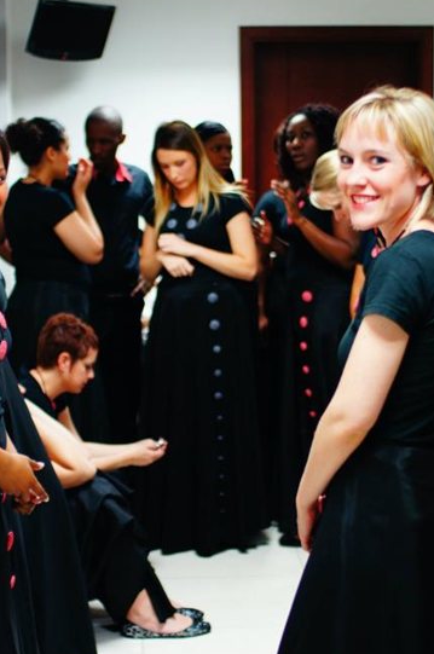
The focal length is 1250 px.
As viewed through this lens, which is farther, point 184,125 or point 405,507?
point 184,125

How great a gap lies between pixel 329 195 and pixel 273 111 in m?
3.42

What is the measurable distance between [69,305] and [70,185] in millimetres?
614

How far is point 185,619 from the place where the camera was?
12.9ft

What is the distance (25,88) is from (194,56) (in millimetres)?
1020

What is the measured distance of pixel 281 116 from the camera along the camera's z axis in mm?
7768

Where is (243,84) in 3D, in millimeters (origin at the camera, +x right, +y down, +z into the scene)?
(160, -1464, 7559)

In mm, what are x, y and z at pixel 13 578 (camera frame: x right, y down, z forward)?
(-426, 528, 2635)

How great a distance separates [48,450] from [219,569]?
1137mm

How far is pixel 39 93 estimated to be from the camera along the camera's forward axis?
7.47 m

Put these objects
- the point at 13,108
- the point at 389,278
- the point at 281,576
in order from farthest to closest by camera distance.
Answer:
the point at 13,108 > the point at 281,576 > the point at 389,278

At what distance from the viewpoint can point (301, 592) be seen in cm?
208

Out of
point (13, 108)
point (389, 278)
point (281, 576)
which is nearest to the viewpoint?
point (389, 278)

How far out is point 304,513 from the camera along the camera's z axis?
213 centimetres

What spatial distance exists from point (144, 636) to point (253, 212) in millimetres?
2083

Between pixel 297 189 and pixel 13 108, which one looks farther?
pixel 13 108

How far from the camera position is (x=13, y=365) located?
475 centimetres

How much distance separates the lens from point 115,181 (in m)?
5.40

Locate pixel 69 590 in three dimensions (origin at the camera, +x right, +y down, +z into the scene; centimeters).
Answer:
(-40, 72, 342)

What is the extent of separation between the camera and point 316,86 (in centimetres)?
781

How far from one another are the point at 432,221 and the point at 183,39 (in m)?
5.74

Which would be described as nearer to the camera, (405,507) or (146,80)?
(405,507)

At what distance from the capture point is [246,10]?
24.8 feet
